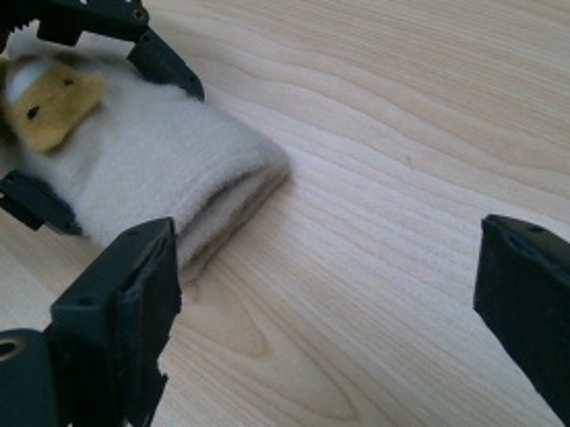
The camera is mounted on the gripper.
How much distance separates the camera from the surface at [535, 244] in mm? -> 81
depth of the surface at [129, 225]
(in mm) -> 164
How far is the surface at [168, 153] from me, looking through this camera in mm? -> 174
Please report the distance between the lens and the surface at [292, 419]. (in mm) -> 156
Report the depth value at the surface at [180, 174]. (in mm) -> 168
Measure the surface at [283, 397] to the surface at [535, 244], straight line. (in mm) -> 109
